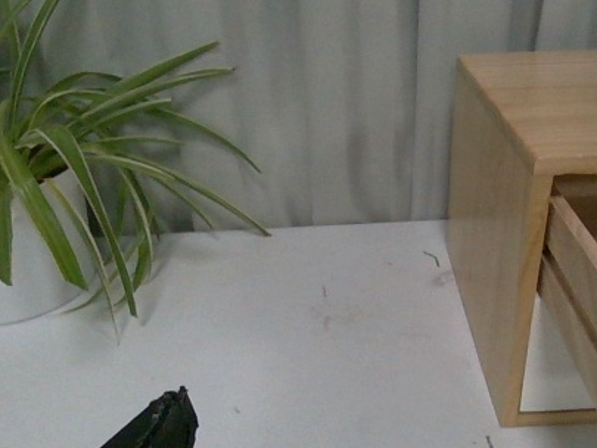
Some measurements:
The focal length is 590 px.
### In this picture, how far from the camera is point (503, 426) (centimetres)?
39.4

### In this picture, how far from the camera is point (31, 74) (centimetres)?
58.9

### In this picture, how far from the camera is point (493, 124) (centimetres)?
39.3

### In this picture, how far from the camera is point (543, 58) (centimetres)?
49.5

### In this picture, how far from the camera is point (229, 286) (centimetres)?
58.8

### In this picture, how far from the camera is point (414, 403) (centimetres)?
42.7

